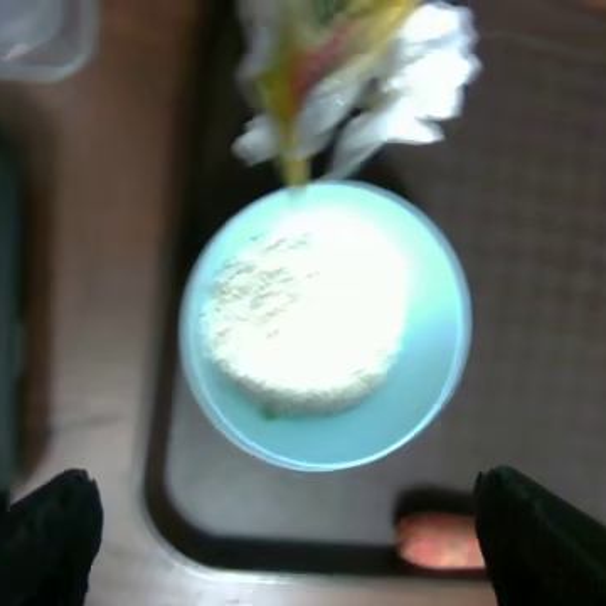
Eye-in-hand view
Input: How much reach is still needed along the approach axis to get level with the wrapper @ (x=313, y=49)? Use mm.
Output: 171 millimetres
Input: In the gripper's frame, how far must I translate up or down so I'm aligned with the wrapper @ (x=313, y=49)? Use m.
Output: Up 0.068 metres
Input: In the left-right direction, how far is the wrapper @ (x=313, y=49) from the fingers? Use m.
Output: Right 0.012 metres
